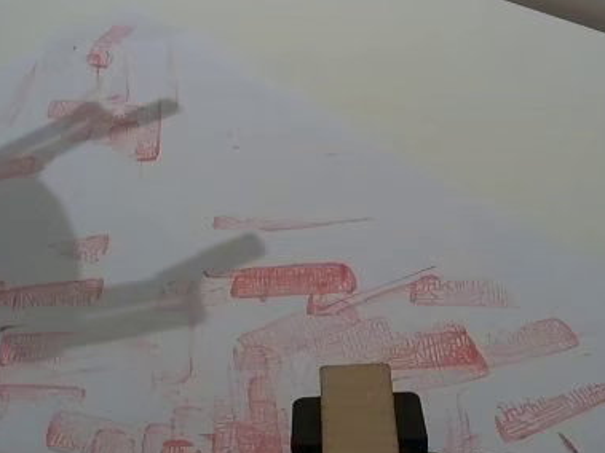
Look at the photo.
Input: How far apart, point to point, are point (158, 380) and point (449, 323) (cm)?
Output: 9.2 cm.
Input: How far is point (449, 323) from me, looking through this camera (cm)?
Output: 19.7 cm.
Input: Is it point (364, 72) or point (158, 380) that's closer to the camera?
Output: Point (158, 380).
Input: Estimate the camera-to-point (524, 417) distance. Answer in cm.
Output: 17.6 cm.
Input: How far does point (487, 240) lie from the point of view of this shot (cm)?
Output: 21.8 cm.
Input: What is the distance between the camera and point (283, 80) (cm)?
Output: 27.8 cm.
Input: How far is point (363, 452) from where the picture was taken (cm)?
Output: 13.9 cm.
